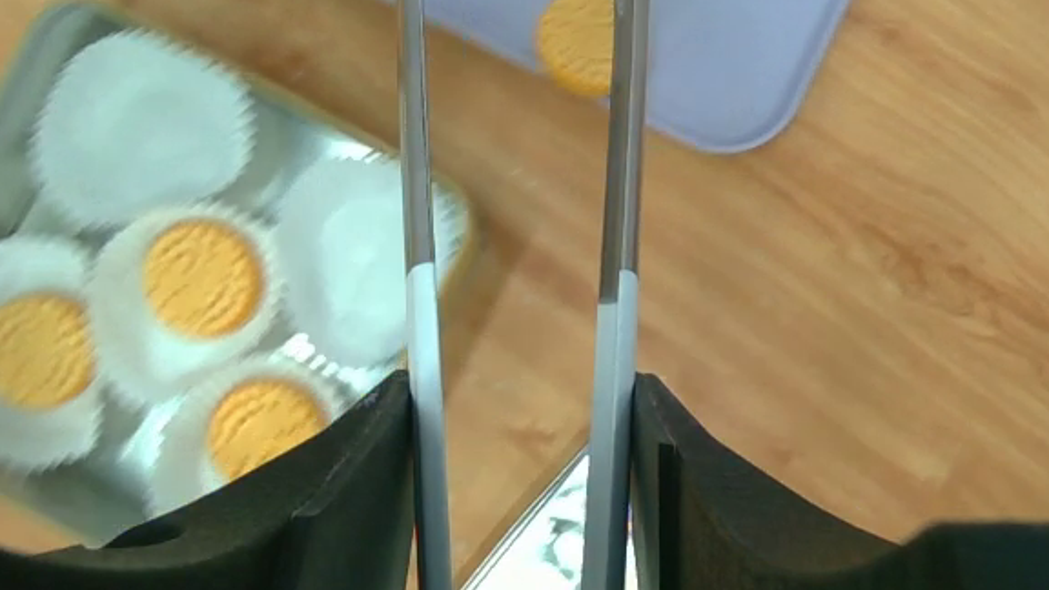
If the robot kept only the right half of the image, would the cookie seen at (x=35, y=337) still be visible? no
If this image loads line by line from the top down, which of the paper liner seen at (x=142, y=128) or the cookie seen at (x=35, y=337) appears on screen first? the paper liner
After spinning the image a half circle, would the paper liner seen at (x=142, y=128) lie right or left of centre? right
